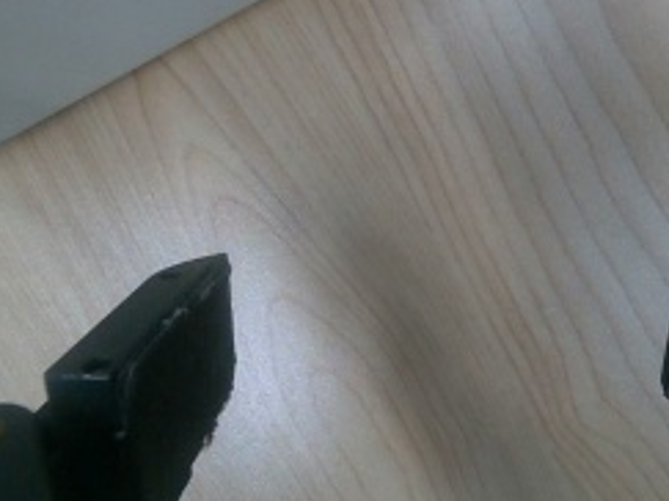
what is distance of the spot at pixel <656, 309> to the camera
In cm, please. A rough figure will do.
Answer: 15 cm
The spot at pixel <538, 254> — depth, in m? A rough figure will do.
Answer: 0.15 m
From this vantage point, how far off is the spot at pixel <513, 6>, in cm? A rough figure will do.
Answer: 15 cm
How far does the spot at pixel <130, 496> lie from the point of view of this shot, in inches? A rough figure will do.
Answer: 3 in
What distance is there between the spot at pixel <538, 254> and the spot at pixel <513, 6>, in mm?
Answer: 65 mm
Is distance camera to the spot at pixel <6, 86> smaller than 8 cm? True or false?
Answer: false
